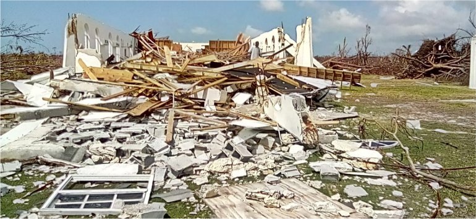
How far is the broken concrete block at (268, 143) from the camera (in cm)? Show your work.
Edge pixels: (260, 138), (273, 146)
Physical span ~ 22.3 cm
Span in the image = sqrt((273 - 260)**2 + (146 - 138)**2) = 15 px
Focal length ~ 350 px
Depth = focal length * physical span / span in the image = 350 * 22.3 / 15 = 520.3 cm
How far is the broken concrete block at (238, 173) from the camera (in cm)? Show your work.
Edge pixels: (230, 175), (246, 171)
Physical span ~ 20.2 cm
Span in the image = sqrt((246 - 230)**2 + (175 - 171)**2) = 16 px
Depth = focal length * physical span / span in the image = 350 * 20.2 / 16 = 441.9 cm
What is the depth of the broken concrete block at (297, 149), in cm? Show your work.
Edge pixels: (288, 151), (304, 147)
Physical span ~ 23.7 cm
Span in the image = sqrt((304 - 288)**2 + (151 - 147)**2) = 16 px
Depth = focal length * physical span / span in the image = 350 * 23.7 / 16 = 518.4 cm
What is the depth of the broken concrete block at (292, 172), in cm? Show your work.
Edge pixels: (281, 173), (299, 171)
Physical span ~ 22.5 cm
Span in the image = sqrt((299 - 281)**2 + (173 - 171)**2) = 18 px
Depth = focal length * physical span / span in the image = 350 * 22.5 / 18 = 437.5 cm
